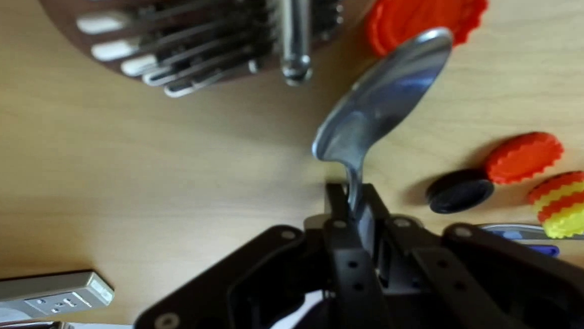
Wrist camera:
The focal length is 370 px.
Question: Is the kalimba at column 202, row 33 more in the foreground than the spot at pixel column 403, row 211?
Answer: yep

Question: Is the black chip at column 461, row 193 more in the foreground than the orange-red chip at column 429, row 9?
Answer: nope

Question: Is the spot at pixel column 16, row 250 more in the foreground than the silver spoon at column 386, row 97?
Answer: nope

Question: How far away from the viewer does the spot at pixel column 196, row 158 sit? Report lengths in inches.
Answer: Maybe 5.7 inches.

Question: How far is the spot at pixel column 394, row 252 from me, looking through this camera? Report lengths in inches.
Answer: About 4.6 inches from the camera.

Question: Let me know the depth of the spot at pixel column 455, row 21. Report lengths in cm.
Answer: Looks like 10.5 centimeters.

